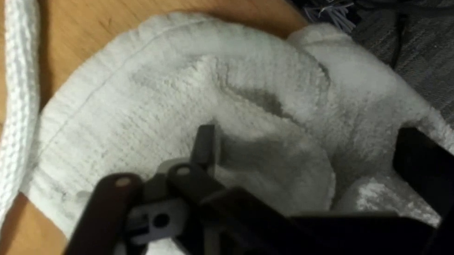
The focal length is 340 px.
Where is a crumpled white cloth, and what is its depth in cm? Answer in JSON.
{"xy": [130, 97], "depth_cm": 16.4}
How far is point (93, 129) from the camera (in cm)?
17.2
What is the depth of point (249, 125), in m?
0.153
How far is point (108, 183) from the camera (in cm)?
10.5
